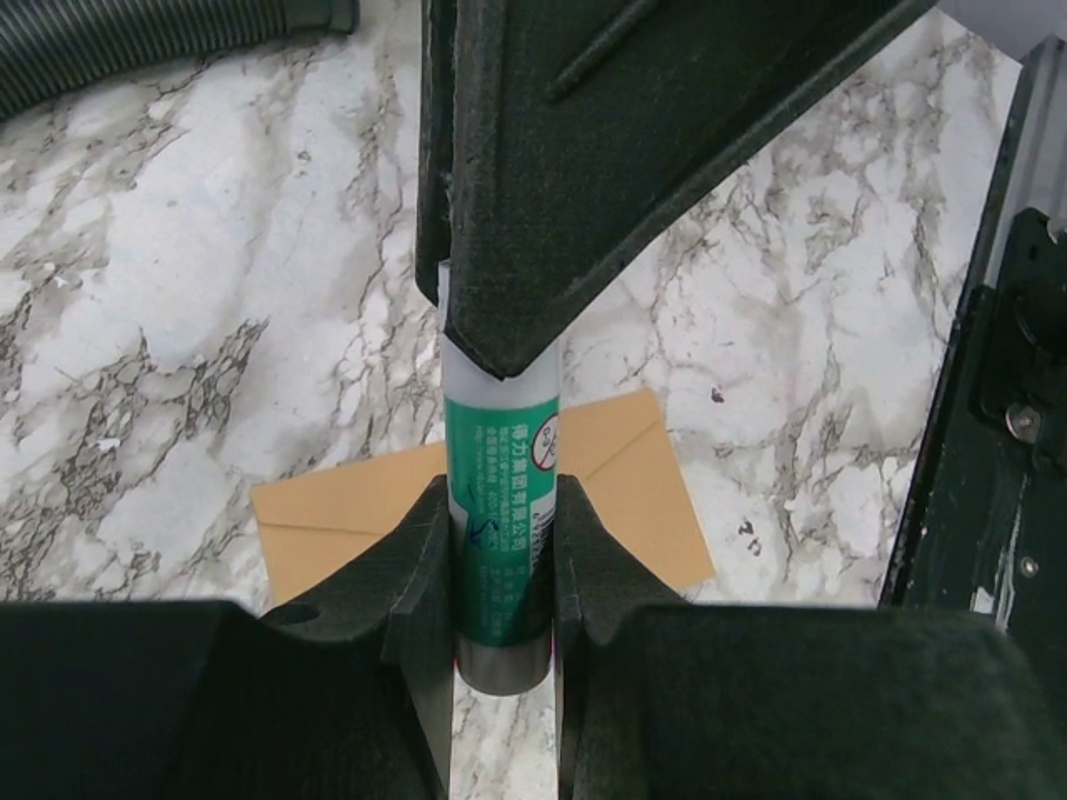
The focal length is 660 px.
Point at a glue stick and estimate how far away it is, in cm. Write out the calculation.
Position in the image: (502, 424)
Opposite edges: (448, 481), (555, 476)
Span in the image = sqrt((555 - 448)**2 + (481 - 476)**2) = 107 px
Real span ~ 1.9 cm
Distance = focal length * real span / span in the image = 660 * 1.9 / 107 = 11.7 cm
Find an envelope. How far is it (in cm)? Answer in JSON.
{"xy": [320, 517], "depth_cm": 31.3}
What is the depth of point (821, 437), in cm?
40.5
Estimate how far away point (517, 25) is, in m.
0.08
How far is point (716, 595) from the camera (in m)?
0.36
